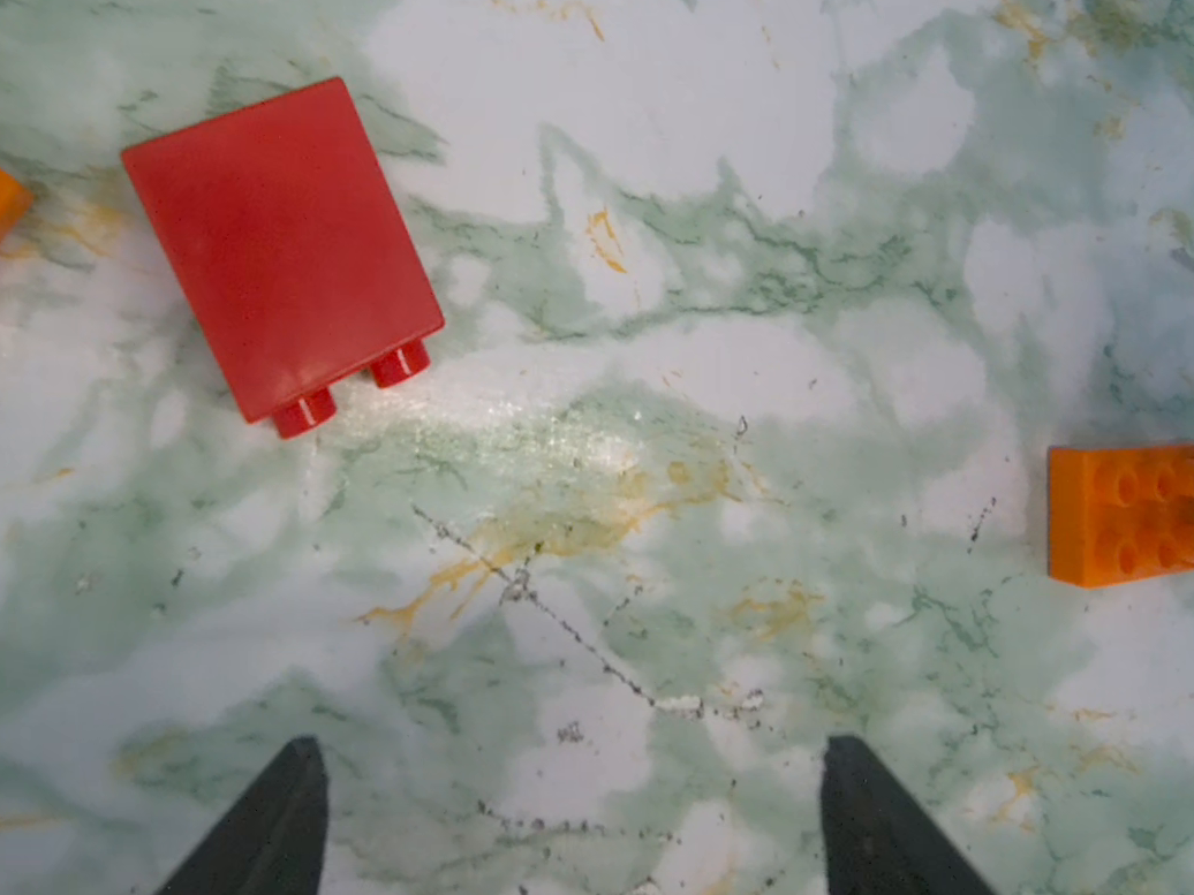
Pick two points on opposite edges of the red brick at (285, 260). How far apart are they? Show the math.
Real size ≈ 3.2 cm
Endpoints: (189, 303), (399, 210)
Size in pixels = √((399 - 189)² + (303 - 210)²) = 230 px
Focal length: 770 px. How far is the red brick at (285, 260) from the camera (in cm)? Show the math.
Distance from the camera = focal length × real size / size in pixels = 770 × 3.2 / 230 = 10.7 cm
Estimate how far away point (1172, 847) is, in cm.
21.9
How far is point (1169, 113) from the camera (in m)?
0.224
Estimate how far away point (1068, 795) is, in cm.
20.1
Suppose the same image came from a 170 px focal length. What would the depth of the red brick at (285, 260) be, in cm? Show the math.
Distance from the camera = focal length × real size / size in pixels = 170 × 3.2 / 230 = 2.4 cm
